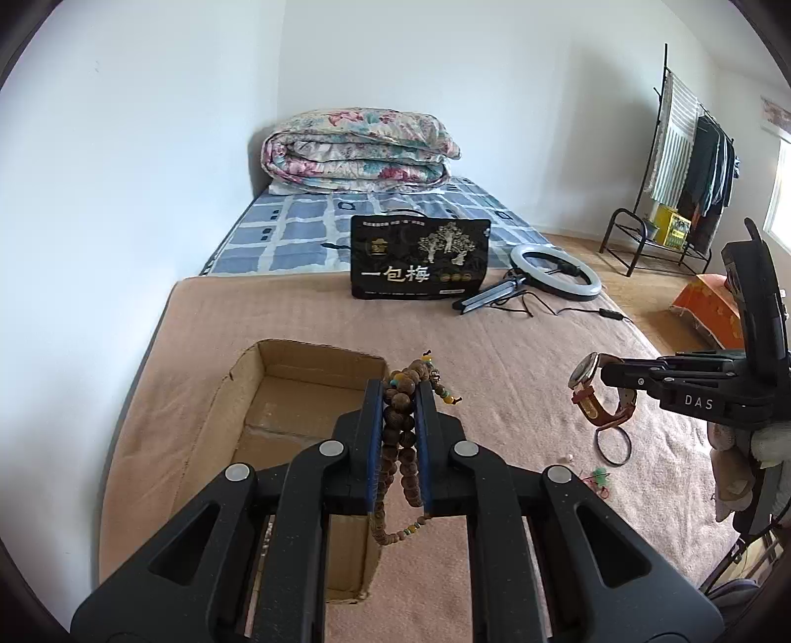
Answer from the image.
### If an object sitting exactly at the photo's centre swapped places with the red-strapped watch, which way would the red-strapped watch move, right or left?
left

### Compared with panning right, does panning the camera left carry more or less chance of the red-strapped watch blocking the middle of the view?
less

